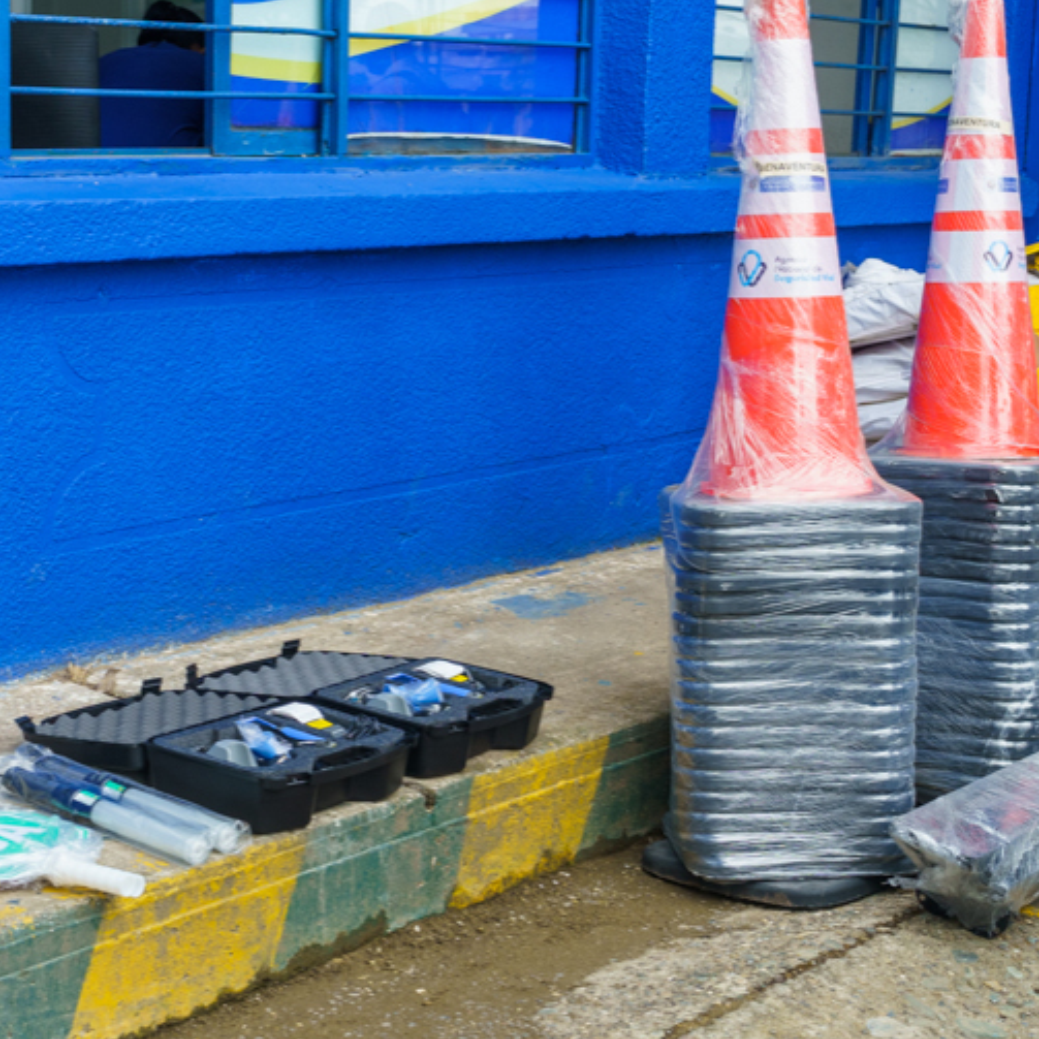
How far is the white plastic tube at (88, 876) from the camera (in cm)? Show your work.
Opposite edges: (46, 863), (140, 895)
True size ≈ 16.1 cm
Apparent size = √((140 - 46)² + (895 - 863)²) = 99 px
Focal length ≈ 1810 px
Depth = focal length × true size / apparent size = 1810 × 16.1 / 99 = 294.4 cm
